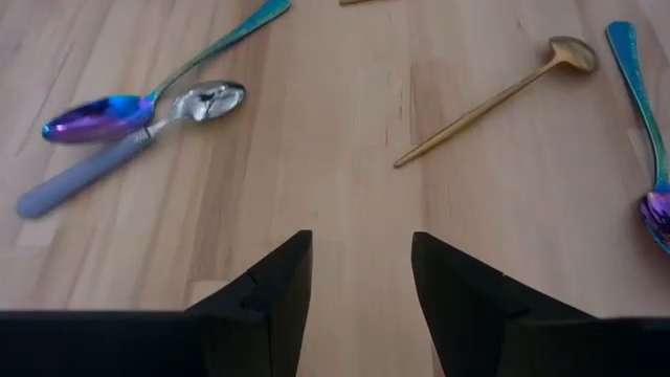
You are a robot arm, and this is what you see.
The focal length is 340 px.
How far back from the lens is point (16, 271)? 20.3 cm
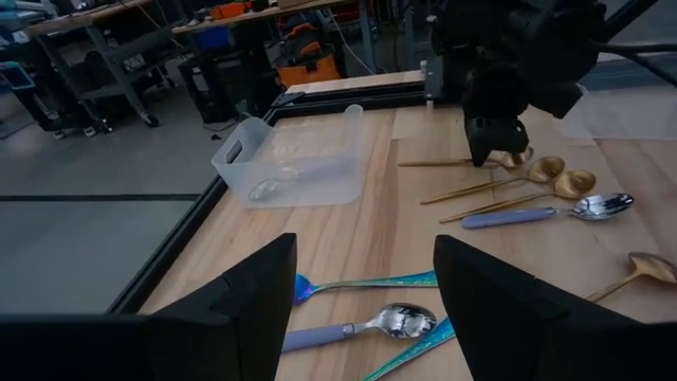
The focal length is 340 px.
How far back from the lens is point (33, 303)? 170.3 cm
